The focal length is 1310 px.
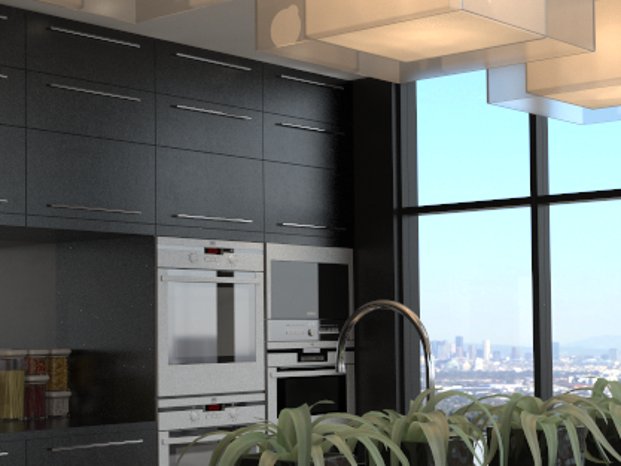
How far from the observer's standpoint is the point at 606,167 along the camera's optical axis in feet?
20.0

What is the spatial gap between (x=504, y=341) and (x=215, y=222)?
5.01ft

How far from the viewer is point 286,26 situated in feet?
9.45

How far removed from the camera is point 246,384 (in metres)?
6.17

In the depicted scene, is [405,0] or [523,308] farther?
[523,308]

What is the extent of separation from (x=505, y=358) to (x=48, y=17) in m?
2.70

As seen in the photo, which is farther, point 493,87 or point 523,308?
point 523,308

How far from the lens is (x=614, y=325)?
6032mm

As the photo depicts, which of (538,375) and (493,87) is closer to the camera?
(493,87)

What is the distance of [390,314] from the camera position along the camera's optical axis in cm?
671

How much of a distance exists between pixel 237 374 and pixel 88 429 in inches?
36.9

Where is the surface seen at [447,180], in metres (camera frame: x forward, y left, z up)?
(6.65, -0.69, 0.26)

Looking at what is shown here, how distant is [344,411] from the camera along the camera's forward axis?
6.73 meters

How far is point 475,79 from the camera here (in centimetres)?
658

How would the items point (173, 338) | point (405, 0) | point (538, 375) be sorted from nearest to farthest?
point (405, 0)
point (173, 338)
point (538, 375)

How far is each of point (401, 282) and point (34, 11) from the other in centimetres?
240

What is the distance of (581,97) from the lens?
3765mm

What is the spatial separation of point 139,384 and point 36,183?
108 cm

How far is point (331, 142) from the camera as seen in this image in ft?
22.2

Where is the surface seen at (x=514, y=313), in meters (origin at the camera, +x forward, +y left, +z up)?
(6.37, -0.98, -0.39)

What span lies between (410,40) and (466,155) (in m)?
3.63

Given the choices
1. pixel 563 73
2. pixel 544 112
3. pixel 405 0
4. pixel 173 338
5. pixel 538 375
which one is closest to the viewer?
pixel 405 0

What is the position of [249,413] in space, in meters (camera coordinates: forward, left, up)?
(6.18, 0.29, -0.85)
